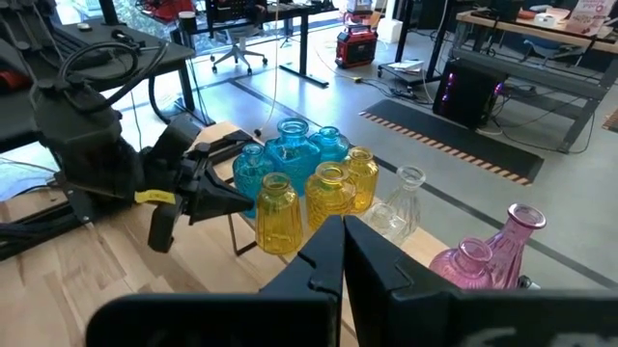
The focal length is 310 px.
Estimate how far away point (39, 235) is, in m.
0.593
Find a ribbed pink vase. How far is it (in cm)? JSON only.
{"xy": [526, 221], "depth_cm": 30.6}
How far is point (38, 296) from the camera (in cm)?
51.6
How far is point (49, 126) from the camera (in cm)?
27.1
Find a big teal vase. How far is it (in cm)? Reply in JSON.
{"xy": [293, 152], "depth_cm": 46.4}
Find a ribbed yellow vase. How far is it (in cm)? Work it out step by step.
Pixel: (329, 188)
Endpoints: (306, 198), (355, 194)
Size in pixels = √((355 − 306)² + (198 − 194)²) = 49 px
Actual size ≈ 6.6 cm
Depth = focal length × actual size / size in pixels = 310 × 6.6 / 49 = 41.8 cm
